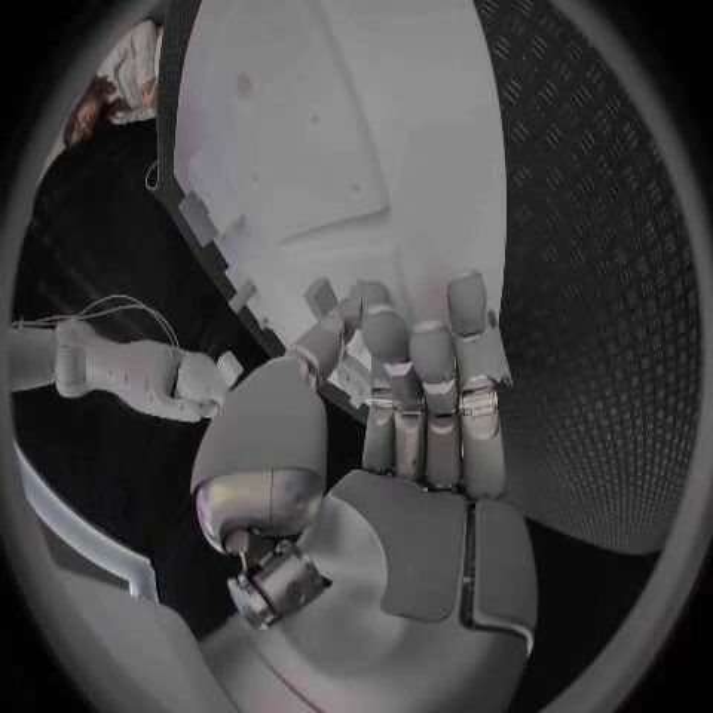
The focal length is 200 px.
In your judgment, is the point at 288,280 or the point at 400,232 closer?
the point at 400,232

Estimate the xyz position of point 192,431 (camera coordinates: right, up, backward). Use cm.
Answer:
(-109.7, -39.3, -101.1)

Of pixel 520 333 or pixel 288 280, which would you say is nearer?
pixel 520 333

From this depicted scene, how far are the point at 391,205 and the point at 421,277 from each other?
0.109ft

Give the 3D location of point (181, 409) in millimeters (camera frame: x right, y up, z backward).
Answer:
(-326, -77, -278)

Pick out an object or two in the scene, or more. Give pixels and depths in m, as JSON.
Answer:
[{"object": "board", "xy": [372, 134], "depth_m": 0.063}]

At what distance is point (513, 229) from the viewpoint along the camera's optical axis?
0.06m

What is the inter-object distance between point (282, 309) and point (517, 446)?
281 mm

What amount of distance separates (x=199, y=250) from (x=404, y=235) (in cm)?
55.7

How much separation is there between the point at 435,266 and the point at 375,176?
0.04m

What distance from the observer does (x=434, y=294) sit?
102 millimetres

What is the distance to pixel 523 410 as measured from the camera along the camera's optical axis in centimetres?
11.4

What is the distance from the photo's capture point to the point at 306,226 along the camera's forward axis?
4.34 inches

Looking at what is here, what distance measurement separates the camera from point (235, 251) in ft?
0.74

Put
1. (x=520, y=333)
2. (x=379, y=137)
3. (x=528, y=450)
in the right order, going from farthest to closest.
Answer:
(x=528, y=450) → (x=520, y=333) → (x=379, y=137)

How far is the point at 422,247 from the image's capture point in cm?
8.8

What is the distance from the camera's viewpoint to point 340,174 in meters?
0.07

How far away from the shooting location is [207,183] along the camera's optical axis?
5.52 inches
